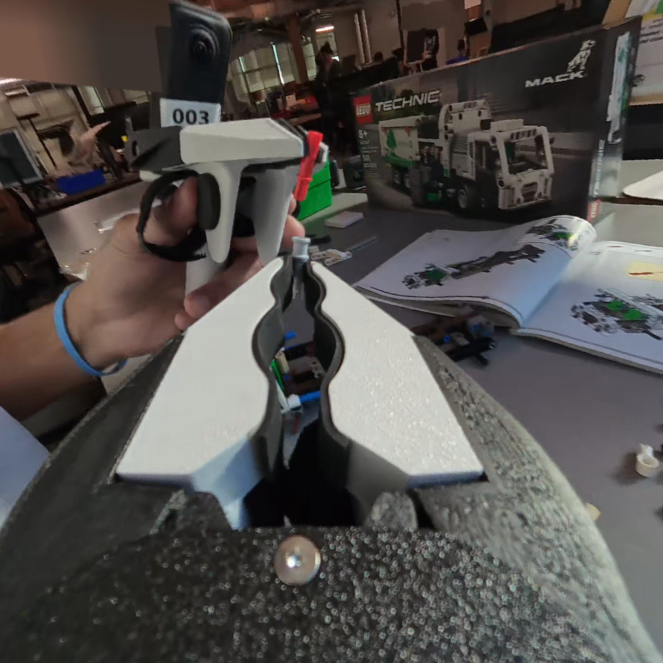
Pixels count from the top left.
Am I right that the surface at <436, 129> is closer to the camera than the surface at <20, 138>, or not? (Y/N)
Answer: Y.
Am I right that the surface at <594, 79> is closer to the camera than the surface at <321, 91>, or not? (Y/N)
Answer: Y.
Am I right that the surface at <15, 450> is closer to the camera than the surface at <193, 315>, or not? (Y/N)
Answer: N.
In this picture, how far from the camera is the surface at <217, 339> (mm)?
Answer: 93
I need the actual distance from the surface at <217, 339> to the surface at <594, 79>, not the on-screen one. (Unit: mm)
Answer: 446
